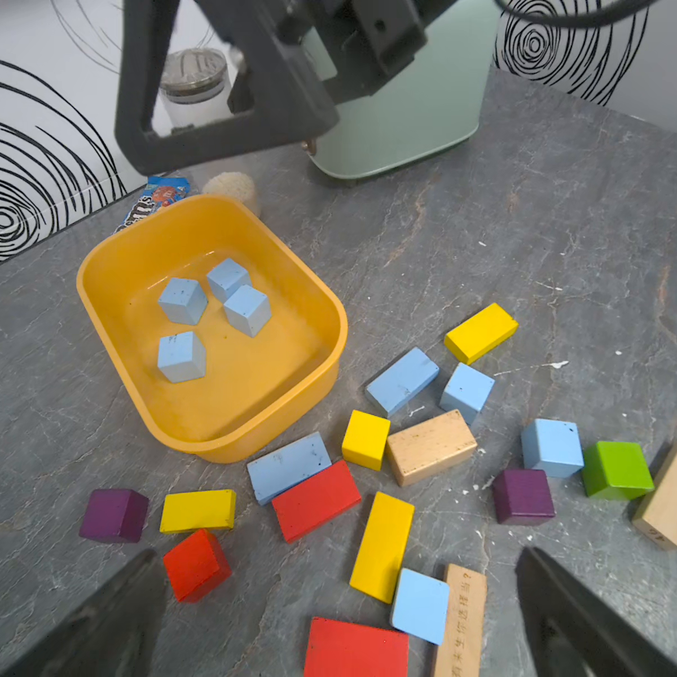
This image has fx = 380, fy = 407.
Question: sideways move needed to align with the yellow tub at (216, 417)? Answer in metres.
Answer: 0.106m to the left

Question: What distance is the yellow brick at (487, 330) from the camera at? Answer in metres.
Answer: 0.342m

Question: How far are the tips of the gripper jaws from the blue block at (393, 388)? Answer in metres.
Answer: 0.227m

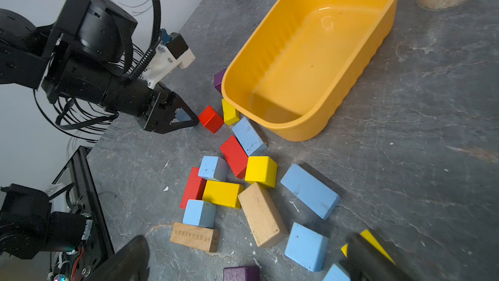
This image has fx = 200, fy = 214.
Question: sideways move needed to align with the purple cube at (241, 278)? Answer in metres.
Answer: 0.006m to the left

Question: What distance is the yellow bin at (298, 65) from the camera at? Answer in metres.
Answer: 0.327m

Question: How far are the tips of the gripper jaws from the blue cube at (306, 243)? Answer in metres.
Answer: 0.123m

